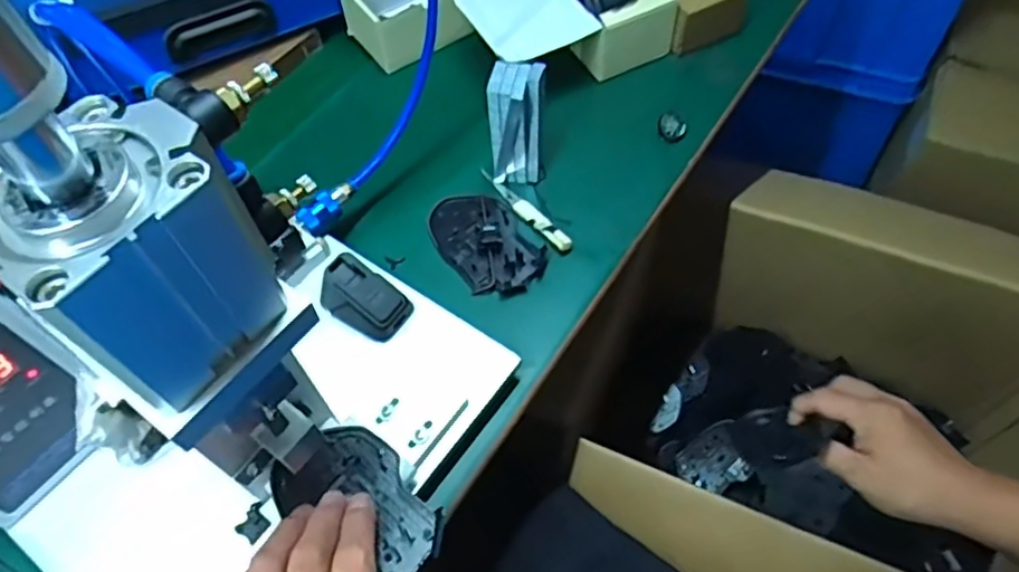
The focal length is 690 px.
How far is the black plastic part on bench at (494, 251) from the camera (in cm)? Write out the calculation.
Edge pixels: (440, 201), (525, 288)
Actual size across the line of sight ≈ 10.4 cm
Size in pixels = √((525 − 440)² + (288 − 201)²) = 122 px
Distance from the camera = focal length × actual size ÷ size in pixels = 690 × 10.4 ÷ 122 = 58.8 cm
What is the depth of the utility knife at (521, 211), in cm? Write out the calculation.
Edge pixels: (480, 171), (571, 250)
Actual size across the line of sight ≈ 10.5 cm
Size in pixels = √((571 − 480)² + (250 − 171)²) = 121 px
Distance from the camera = focal length × actual size ÷ size in pixels = 690 × 10.5 ÷ 121 = 59.9 cm
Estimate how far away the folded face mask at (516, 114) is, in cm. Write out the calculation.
Edge pixels: (516, 62), (512, 182)
Actual size across the line of sight ≈ 10.3 cm
Size in pixels = √((516 − 512)² + (182 − 62)²) = 120 px
Distance from the camera = focal length × actual size ÷ size in pixels = 690 × 10.3 ÷ 120 = 59.2 cm
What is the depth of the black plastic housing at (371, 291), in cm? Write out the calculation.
Edge pixels: (324, 271), (400, 326)
Actual size across the line of sight ≈ 7.1 cm
Size in pixels = √((400 − 324)² + (326 − 271)²) = 94 px
Distance from the camera = focal length × actual size ÷ size in pixels = 690 × 7.1 ÷ 94 = 52.1 cm
